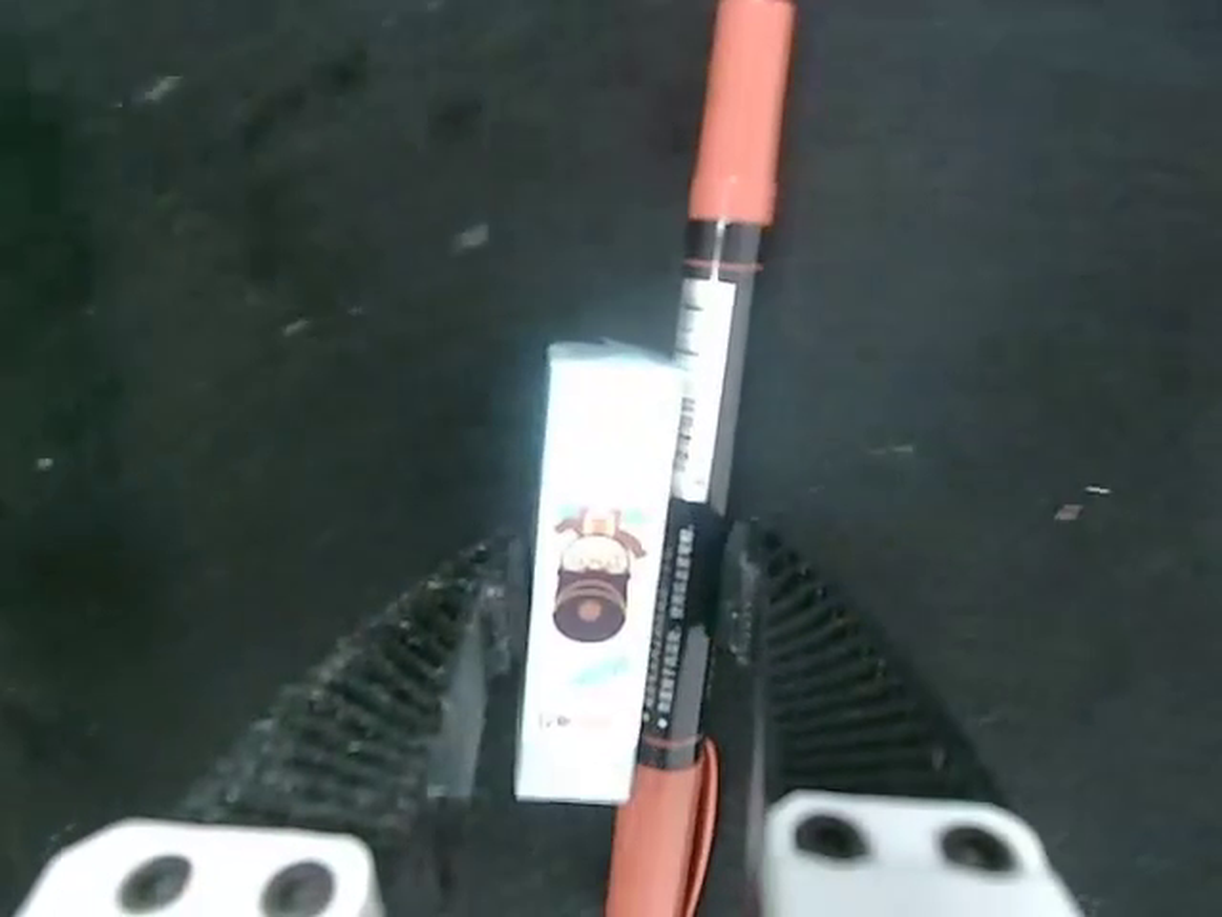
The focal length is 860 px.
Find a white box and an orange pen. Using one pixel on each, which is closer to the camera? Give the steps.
White box: at (613, 392), depth ≈ 10.2 cm
Orange pen: at (669, 820), depth ≈ 12.9 cm
Comparison: 10.2 < 12.9
Answer: white box
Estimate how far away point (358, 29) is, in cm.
10.5
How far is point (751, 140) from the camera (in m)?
0.10
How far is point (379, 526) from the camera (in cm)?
12.2
